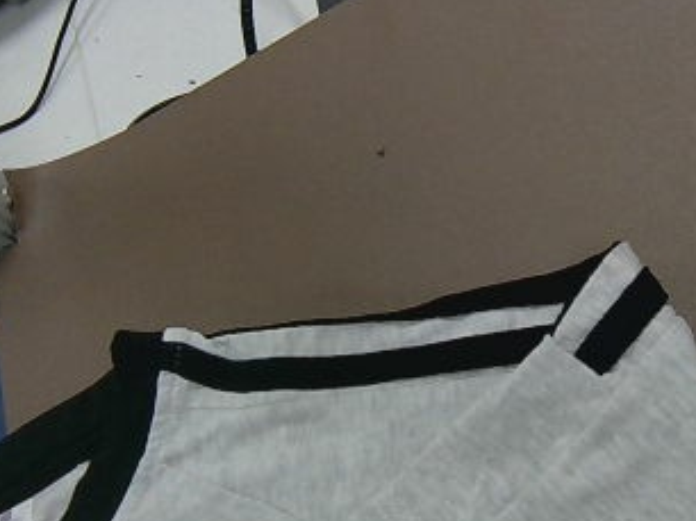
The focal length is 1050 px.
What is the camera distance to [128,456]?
395 mm

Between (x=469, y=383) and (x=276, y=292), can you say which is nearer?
(x=469, y=383)

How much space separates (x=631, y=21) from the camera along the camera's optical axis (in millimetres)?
379

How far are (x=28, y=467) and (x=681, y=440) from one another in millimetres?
253

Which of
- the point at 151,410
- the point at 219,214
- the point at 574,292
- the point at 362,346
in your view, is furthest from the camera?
the point at 219,214

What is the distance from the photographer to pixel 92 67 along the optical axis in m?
0.676

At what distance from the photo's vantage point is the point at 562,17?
0.394m

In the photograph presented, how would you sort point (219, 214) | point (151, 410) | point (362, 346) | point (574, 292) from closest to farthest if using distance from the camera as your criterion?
point (574, 292)
point (362, 346)
point (151, 410)
point (219, 214)

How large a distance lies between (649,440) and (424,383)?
0.085m

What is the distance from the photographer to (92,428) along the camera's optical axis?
0.411m

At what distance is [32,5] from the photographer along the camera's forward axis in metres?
0.729

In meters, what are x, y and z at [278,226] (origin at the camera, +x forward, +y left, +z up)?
(0.416, 0.026, 0.013)

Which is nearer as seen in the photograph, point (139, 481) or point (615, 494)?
point (615, 494)

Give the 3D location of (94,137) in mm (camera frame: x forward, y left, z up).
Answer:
(649, 147, 71)

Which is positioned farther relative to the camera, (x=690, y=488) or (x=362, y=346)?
(x=362, y=346)

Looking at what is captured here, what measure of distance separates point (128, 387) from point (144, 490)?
0.040 meters

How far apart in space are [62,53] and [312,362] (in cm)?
39.6

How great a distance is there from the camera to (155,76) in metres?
0.646

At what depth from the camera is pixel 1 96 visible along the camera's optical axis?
0.705m

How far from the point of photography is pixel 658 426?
0.964 feet

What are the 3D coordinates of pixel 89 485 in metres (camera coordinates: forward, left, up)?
(0.399, 0.094, -0.083)

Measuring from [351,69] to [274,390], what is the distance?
13.8 cm

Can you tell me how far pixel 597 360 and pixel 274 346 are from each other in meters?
0.127
